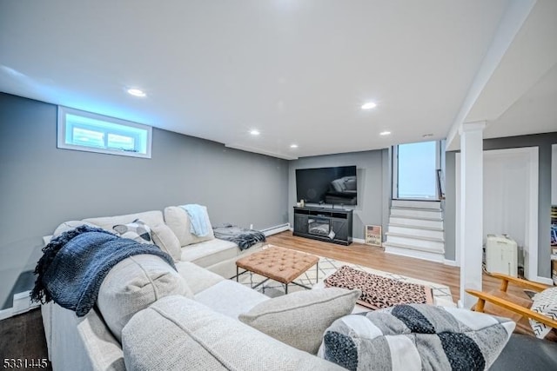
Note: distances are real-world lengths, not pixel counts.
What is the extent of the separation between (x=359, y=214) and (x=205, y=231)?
364 cm

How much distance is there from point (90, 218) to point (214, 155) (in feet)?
6.98

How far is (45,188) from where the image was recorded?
2217 mm

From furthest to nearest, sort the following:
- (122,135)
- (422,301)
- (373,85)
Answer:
(122,135) → (422,301) → (373,85)

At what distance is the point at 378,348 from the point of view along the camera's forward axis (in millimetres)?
507

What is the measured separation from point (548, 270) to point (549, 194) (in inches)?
43.3

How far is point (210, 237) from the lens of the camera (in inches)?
119

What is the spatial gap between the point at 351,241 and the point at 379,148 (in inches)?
90.1

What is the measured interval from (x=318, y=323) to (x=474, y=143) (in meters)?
2.44

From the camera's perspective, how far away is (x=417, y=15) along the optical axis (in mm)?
1043

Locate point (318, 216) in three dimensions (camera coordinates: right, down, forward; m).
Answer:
(1.03, 0.80, 5.11)

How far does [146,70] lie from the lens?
5.18 feet

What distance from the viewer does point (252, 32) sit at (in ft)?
3.87

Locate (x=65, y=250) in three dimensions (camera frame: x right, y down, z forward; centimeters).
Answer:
(-120, 37, 113)

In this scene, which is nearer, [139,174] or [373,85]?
[373,85]

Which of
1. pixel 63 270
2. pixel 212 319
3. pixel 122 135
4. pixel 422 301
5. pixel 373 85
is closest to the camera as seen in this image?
pixel 212 319

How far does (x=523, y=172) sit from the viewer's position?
3.31 m

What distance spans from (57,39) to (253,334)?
1.99 metres

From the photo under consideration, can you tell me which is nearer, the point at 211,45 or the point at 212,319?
the point at 212,319

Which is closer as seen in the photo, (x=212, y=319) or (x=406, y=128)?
(x=212, y=319)

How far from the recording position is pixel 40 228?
7.18 ft

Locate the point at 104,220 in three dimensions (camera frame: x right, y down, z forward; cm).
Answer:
(-197, 40, 228)

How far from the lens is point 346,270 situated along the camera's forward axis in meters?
3.15
